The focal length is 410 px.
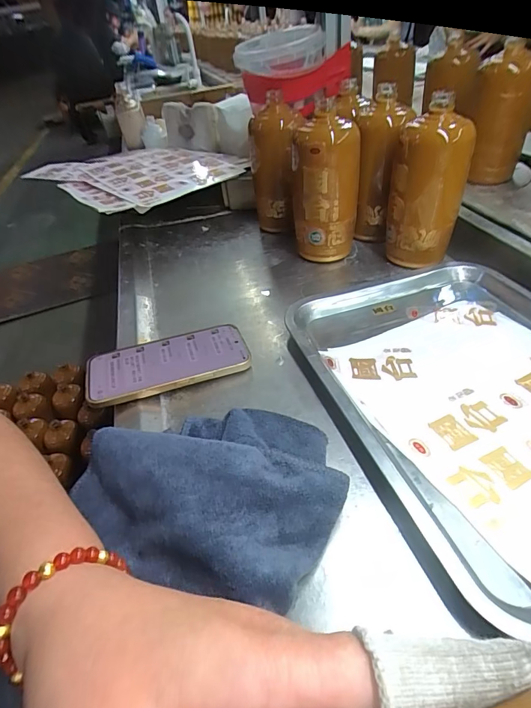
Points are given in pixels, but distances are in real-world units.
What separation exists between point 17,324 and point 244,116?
171.2 centimetres

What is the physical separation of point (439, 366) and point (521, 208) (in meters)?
0.371

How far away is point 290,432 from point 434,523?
11.8 cm

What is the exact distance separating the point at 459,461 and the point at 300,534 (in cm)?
14.1

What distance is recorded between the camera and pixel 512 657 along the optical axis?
4.96 inches

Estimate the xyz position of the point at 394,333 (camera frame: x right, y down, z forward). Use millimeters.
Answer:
(138, -22, 434)

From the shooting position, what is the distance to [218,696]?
4.51 inches

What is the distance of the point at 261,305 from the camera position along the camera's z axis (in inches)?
19.63

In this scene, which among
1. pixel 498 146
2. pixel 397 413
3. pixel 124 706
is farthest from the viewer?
pixel 498 146

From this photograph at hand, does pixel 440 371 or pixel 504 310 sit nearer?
pixel 440 371

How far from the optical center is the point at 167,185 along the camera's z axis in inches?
25.69

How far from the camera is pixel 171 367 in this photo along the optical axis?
15.75 inches

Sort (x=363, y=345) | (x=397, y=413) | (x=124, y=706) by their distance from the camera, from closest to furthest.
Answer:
1. (x=124, y=706)
2. (x=397, y=413)
3. (x=363, y=345)

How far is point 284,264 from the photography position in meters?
0.576

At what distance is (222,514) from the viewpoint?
243mm

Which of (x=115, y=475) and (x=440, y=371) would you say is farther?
(x=440, y=371)

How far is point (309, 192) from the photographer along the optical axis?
515 millimetres

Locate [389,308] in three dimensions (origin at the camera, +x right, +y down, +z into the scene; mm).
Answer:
(144, -53, 470)

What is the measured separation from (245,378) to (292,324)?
0.269 feet

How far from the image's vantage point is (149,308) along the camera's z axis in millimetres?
513

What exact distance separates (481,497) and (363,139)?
0.461 meters

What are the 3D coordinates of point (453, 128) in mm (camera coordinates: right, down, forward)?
(211, -252, 454)

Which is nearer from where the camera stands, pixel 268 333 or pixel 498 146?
pixel 268 333
